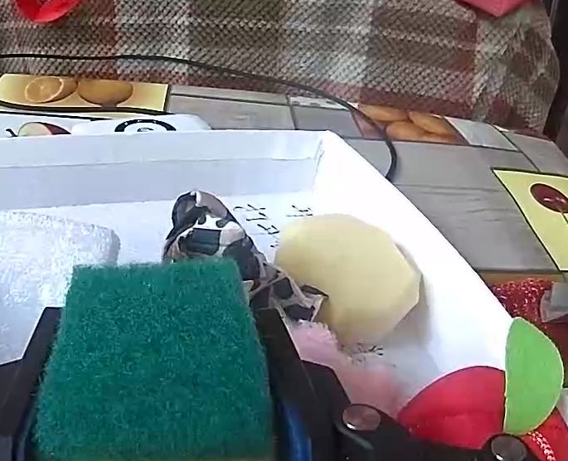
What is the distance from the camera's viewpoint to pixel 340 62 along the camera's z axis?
0.522 metres

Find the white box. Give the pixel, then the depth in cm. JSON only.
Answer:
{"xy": [84, 152], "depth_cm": 23.7}

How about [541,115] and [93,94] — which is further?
[541,115]

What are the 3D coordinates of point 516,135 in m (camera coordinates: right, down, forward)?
(0.230, -0.085, 0.457)

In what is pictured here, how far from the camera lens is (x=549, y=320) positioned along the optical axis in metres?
0.250

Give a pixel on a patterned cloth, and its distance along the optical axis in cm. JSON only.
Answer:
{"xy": [217, 241], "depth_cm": 15.9}

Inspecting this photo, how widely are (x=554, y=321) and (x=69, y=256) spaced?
0.241 meters

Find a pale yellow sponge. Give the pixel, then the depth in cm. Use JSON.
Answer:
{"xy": [350, 274], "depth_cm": 20.7}

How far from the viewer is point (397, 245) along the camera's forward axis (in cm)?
24.0

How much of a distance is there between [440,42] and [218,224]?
0.423m

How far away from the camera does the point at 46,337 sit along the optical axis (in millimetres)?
94

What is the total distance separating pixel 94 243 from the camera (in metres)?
0.140

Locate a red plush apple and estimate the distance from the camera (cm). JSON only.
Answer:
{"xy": [483, 415], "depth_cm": 13.7}

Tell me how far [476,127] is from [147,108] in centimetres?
29.9

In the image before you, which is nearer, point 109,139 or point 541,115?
point 109,139

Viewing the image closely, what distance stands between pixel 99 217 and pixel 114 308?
15.6cm

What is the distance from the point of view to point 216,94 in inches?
16.71

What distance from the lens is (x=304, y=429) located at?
0.081 meters

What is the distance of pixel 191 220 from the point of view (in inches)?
6.66

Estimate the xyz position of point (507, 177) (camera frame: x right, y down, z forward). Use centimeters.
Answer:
(18.0, -3.8, 37.8)

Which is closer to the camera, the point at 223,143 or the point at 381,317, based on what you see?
the point at 381,317
